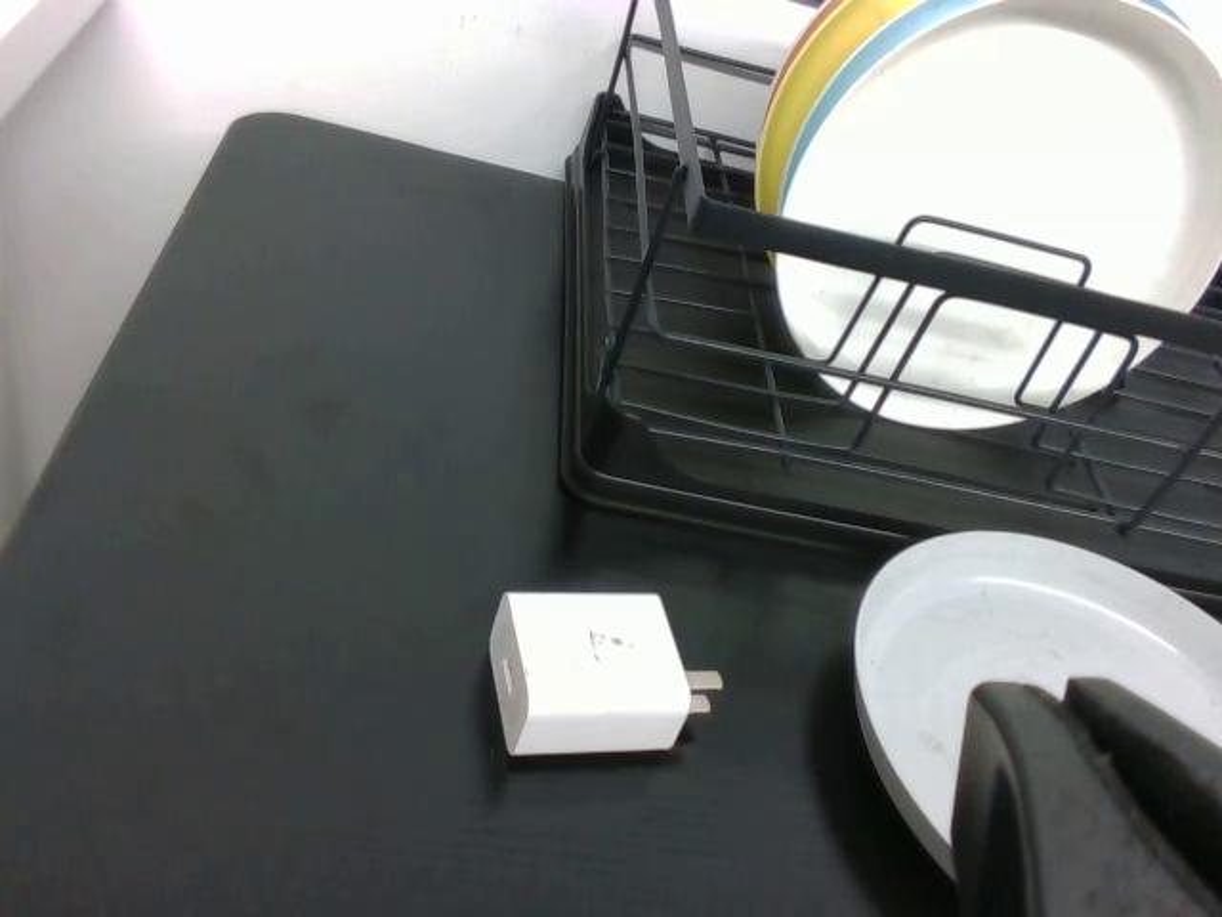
width of the white charger in centimetres? Roughly is fine.
Answer: ~5 cm
depth from camera for the white charger
Measure in centimetres. Roughly is fine.
Answer: ~36 cm
Okay, and how long is the white charger in centimetres? Roughly is fine.
Answer: ~7 cm
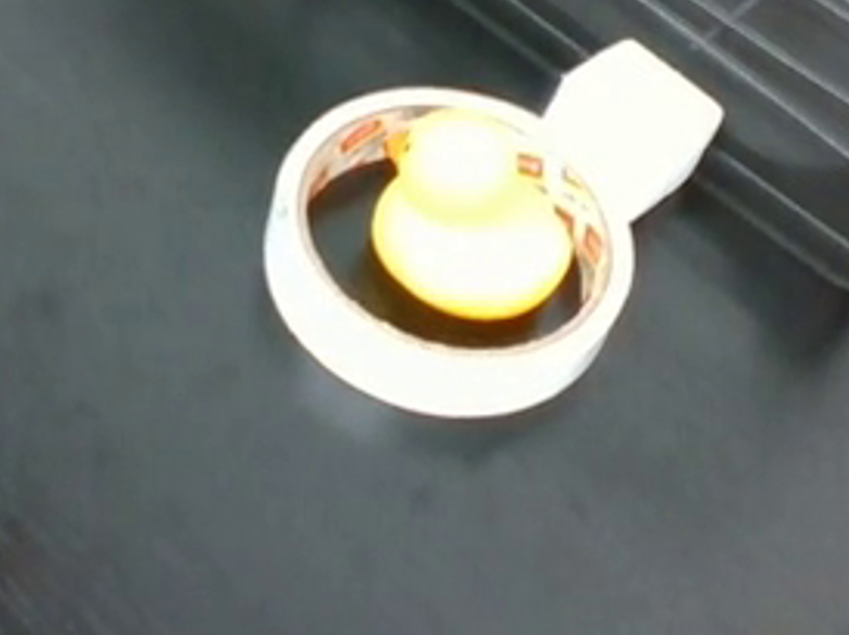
width of the yellow duck in centimetres? Roughly is fine.
Answer: ~5 cm
depth from camera for the yellow duck
Measure in centimetres. Roughly is fine.
Answer: ~47 cm
